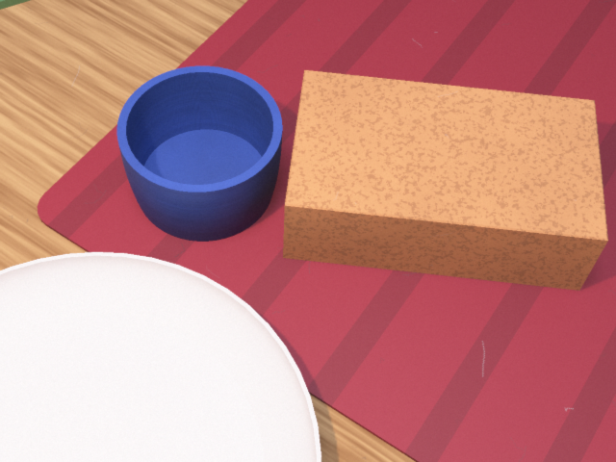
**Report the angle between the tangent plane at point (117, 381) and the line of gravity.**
90 deg.

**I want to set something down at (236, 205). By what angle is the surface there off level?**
87 deg.

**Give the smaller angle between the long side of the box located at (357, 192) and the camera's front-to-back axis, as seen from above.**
88 deg.

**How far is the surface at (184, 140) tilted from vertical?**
90 deg.

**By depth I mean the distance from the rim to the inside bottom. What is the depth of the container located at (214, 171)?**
0.047 m.

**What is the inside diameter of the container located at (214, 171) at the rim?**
0.081 m.

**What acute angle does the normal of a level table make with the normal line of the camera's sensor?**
34 deg.

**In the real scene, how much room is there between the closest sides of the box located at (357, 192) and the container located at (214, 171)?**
0.007 m.

